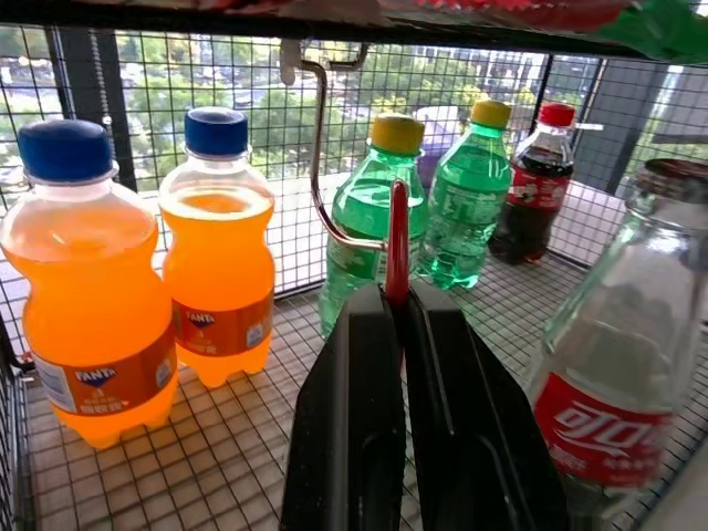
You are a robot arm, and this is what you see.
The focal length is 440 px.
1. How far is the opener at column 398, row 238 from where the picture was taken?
Close to 86 millimeters.
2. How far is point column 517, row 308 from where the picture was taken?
Close to 385 millimeters.
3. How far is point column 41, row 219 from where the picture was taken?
Close to 170 millimeters.
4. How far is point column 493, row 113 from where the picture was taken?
Close to 337 millimeters.
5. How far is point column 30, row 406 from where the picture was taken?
Close to 244 millimeters.
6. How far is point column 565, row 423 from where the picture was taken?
Close to 154 millimeters.
